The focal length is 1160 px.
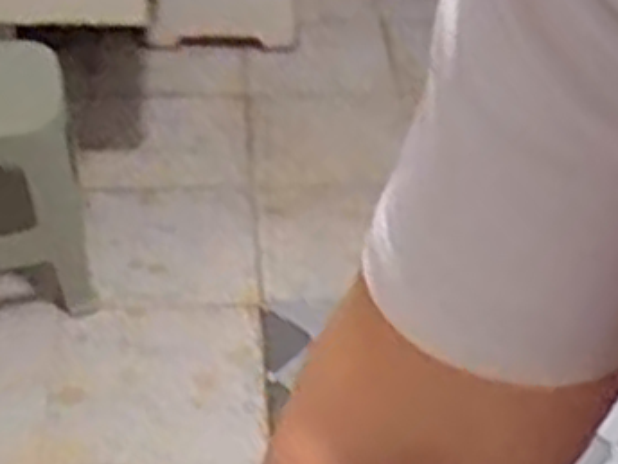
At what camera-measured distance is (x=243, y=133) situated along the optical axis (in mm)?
2278

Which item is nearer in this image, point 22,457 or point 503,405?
point 503,405

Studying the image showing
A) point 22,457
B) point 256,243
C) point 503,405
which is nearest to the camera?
point 503,405

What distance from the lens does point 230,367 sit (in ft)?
5.572

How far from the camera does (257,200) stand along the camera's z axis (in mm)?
2067

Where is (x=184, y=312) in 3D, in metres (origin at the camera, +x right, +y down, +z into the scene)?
(-0.194, 0.124, 1.797)

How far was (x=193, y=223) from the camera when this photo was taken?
1.975 meters

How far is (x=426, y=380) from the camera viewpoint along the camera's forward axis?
0.360 m

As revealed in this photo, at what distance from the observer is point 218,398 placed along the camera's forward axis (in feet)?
5.442

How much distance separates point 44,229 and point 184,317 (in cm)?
25.6

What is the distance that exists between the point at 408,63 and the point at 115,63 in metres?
0.627

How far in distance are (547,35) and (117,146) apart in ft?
6.153

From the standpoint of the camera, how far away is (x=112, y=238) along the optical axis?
6.074 feet

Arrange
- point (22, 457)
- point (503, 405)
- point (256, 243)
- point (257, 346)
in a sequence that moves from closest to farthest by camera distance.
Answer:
point (503, 405) < point (22, 457) < point (257, 346) < point (256, 243)

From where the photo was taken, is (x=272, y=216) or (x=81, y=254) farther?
(x=272, y=216)

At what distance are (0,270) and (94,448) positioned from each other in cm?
37.7

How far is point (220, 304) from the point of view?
1806mm

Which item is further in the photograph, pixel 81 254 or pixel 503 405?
pixel 81 254

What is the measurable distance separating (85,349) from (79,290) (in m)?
0.122

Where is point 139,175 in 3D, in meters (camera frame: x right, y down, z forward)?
(-0.304, -0.101, 2.067)

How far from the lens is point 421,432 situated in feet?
1.188

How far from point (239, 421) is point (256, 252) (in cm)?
37.7

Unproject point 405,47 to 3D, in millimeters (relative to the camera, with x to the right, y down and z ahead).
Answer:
(211, -404, 2542)
